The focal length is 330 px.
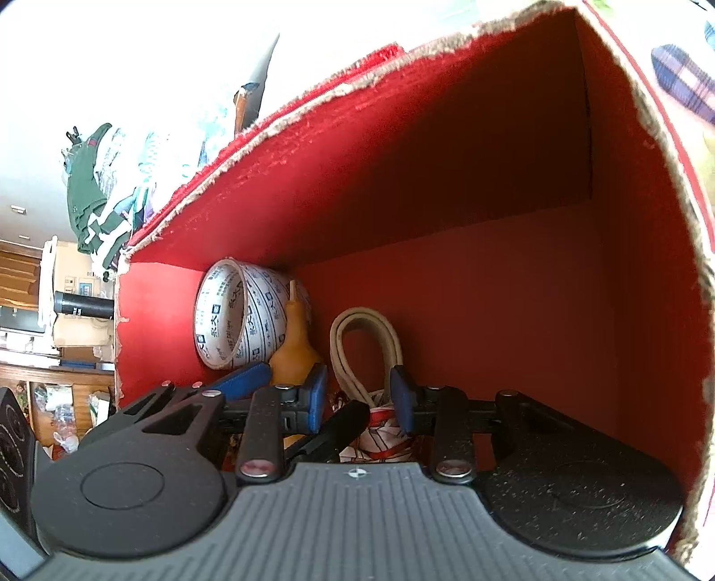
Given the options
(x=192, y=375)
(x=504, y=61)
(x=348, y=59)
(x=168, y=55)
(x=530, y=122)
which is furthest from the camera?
(x=168, y=55)

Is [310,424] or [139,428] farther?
[310,424]

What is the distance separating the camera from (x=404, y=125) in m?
0.107

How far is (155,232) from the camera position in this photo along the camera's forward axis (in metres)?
0.184

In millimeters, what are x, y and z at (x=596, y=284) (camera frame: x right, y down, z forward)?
(126, -3, 145)

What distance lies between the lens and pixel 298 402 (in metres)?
0.095

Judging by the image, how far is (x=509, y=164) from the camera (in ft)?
0.420

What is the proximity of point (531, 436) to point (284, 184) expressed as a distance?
0.137 meters

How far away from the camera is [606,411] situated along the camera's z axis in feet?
0.435

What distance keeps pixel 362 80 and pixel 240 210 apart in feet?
0.343

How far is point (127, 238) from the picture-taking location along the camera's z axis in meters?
0.575

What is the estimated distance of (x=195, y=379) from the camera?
0.263 m

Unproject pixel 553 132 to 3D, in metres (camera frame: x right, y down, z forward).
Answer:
(0.075, -0.060, 0.102)

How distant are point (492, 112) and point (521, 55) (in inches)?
1.09

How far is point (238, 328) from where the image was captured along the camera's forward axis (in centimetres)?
30.6

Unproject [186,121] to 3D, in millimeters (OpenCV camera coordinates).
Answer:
(-429, -417, 671)

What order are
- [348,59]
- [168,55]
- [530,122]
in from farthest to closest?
[168,55]
[348,59]
[530,122]

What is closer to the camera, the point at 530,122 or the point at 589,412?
the point at 530,122

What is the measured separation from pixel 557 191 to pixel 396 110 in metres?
0.102

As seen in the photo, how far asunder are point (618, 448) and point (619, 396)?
0.115 m

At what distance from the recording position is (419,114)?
10.1cm

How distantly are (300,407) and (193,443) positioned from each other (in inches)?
1.50

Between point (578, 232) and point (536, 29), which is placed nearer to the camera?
point (536, 29)
